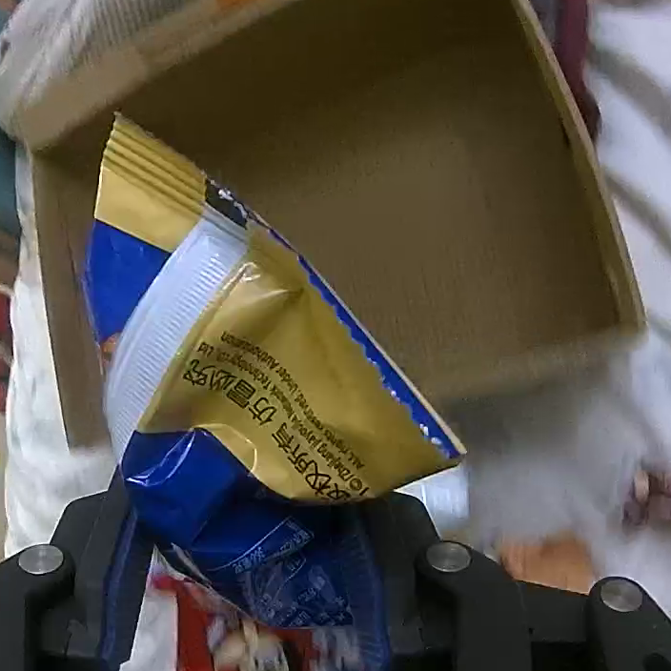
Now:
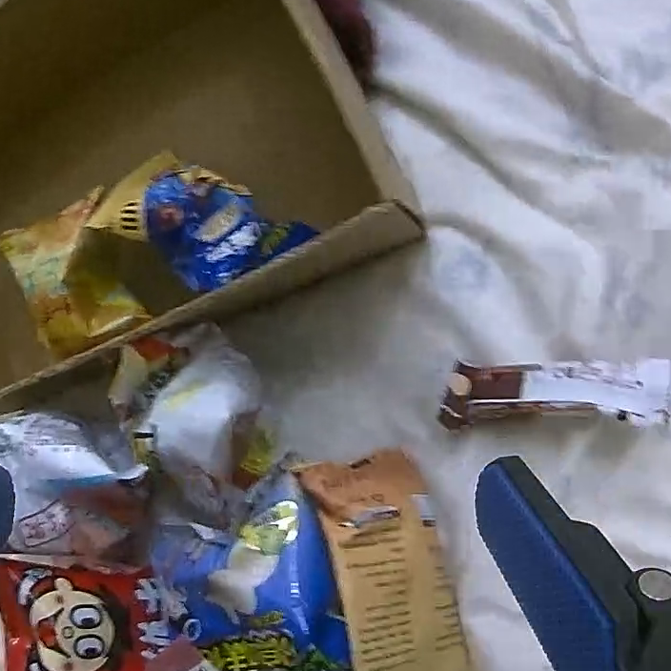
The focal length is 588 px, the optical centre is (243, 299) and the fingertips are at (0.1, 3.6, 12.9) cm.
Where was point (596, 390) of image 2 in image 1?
out of view
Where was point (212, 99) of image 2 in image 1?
[427, 153]
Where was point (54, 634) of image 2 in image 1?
out of view
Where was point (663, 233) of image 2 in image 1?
out of view
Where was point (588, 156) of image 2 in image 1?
out of view
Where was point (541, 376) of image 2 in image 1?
out of view
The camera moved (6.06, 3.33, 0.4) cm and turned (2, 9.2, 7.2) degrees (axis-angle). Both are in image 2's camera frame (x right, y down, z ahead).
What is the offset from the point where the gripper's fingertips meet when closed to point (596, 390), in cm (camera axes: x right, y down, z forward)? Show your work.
Same point in image 1: out of view, so can't triangulate
Depth by eye ≈ 17.1 cm
Right of the camera ≈ 11.9 cm
Down from the camera ≈ 3.1 cm
Offset = (right, down, depth) - fingertips = (11.9, 3.1, 17.1) - (0.1, 3.6, 12.9) = (11.8, -0.5, 4.2) cm
Between the fingers? no
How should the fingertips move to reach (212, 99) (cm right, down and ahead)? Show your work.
Same point in image 1: (427, 153)
Lens distortion: too large to triangulate
Depth by eye ≈ 31.5 cm
Right of the camera ≈ -1.8 cm
Down from the camera ≈ -11.2 cm
Offset = (right, down, depth) - fingertips = (-1.8, -11.2, 31.5) - (0.1, 3.6, 12.9) = (-1.9, -14.8, 18.6) cm
Between the fingers? no
